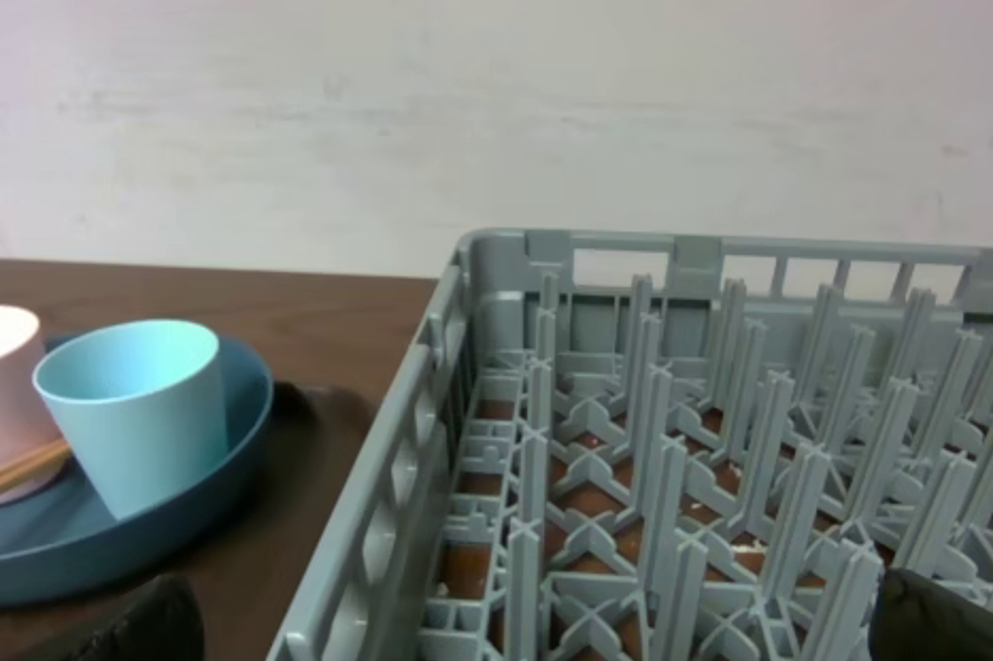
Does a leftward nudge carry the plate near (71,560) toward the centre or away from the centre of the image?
Away from the centre
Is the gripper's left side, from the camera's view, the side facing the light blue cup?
Yes
